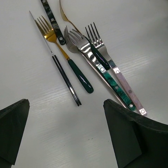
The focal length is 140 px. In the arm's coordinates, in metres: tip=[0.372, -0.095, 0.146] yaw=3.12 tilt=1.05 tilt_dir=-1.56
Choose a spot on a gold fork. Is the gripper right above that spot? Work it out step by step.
Gold fork: at (75, 70)
Where the gripper would land: (71, 104)
Error right in the picture ≈ 0.009 m
Error up in the picture ≈ 0.068 m
Picture right, in the arm's axes = (cos(yaw), sin(yaw)) = (cos(3.12), sin(3.12)) = (-1.000, 0.022)
Picture up, in the arm's axes = (-sin(yaw), cos(yaw)) = (-0.022, -1.000)
Move = error right · picture right + error up · picture up = 0.009 · (-1.000, 0.022) + 0.068 · (-0.022, -1.000) = (-0.010, -0.068) m
New position = tip + move = (0.372, -0.095) + (-0.010, -0.068) = (0.362, -0.163) m
Distance to move = √((-0.010)² + (-0.068)²) = 0.069 m
Lined up (within 0.02 m)? 0.069 ≥ 0.02, so no
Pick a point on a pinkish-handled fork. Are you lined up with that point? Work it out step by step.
Pinkish-handled fork: at (125, 85)
Where the gripper would land: (71, 104)
Error right in the picture ≈ 0.106 m
Error up in the picture ≈ 0.035 m
Picture right, in the arm's axes = (cos(yaw), sin(yaw)) = (cos(3.12), sin(3.12)) = (-1.000, 0.022)
Picture up, in the arm's axes = (-sin(yaw), cos(yaw)) = (-0.022, -1.000)
Move = error right · picture right + error up · picture up = 0.106 · (-1.000, 0.022) + 0.035 · (-0.022, -1.000) = (-0.107, -0.033) m
New position = tip + move = (0.372, -0.095) + (-0.107, -0.033) = (0.265, -0.128) m
Distance to move = √((-0.107)² + (-0.033)²) = 0.112 m
Lined up (within 0.02 m)? 0.112 ≥ 0.02, so no
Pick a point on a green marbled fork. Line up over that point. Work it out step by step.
Green marbled fork: at (112, 84)
Where the gripper would land: (71, 104)
Error right in the picture ≈ 0.082 m
Error up in the picture ≈ 0.039 m
Picture right, in the arm's axes = (cos(yaw), sin(yaw)) = (cos(3.12), sin(3.12)) = (-1.000, 0.022)
Picture up, in the arm's axes = (-sin(yaw), cos(yaw)) = (-0.022, -1.000)
Move = error right · picture right + error up · picture up = 0.082 · (-1.000, 0.022) + 0.039 · (-0.022, -1.000) = (-0.083, -0.037) m
New position = tip + move = (0.372, -0.095) + (-0.083, -0.037) = (0.289, -0.132) m
Distance to move = √((-0.083)² + (-0.037)²) = 0.091 m
Lined up already (within 0.02 m)? 0.091 ≥ 0.02, so no
